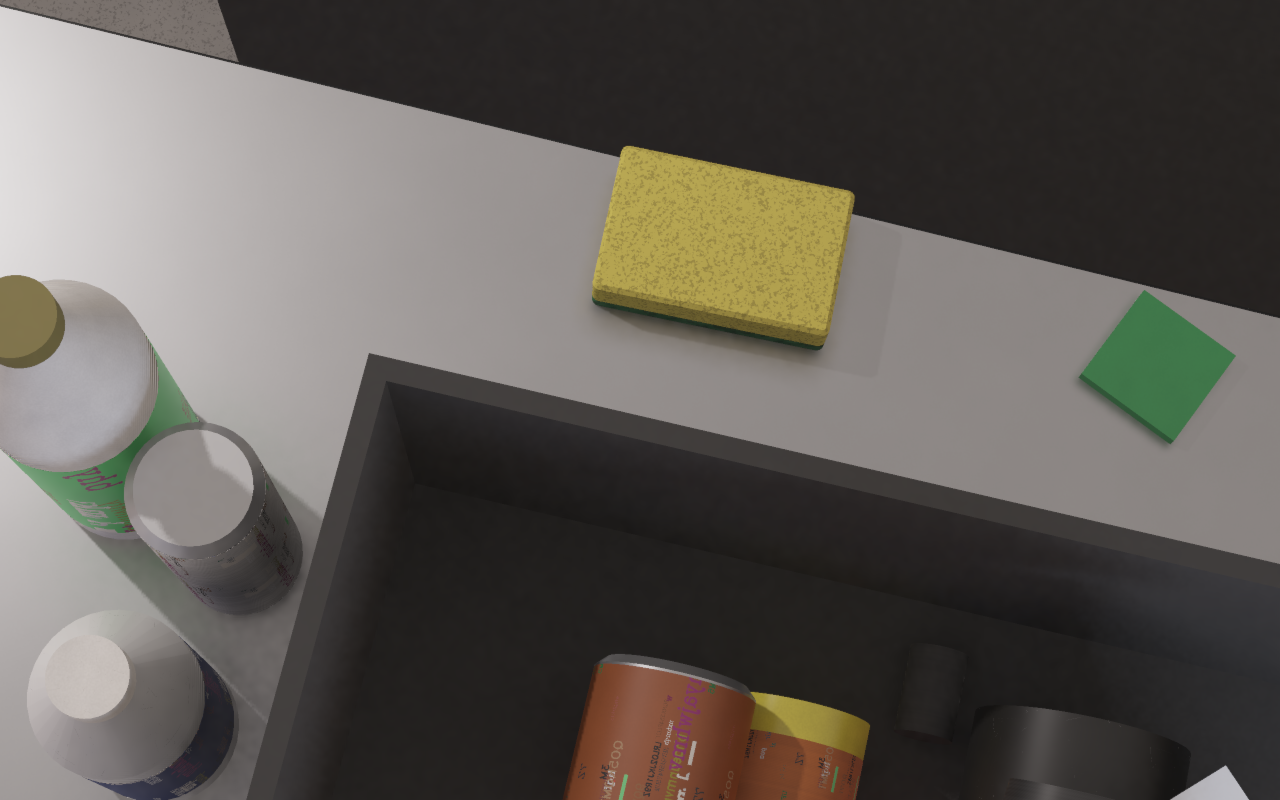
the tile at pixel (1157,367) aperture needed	5.0 cm
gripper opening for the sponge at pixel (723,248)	7.3 cm
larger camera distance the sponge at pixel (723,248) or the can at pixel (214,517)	The sponge
